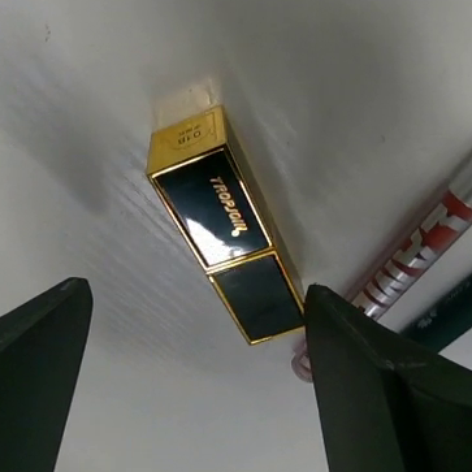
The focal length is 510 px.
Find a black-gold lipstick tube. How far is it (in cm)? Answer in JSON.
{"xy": [226, 224], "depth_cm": 13.9}
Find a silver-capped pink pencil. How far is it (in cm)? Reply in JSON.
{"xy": [449, 224], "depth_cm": 15.3}
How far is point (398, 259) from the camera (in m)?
0.167
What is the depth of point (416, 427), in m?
0.066
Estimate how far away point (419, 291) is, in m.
0.187
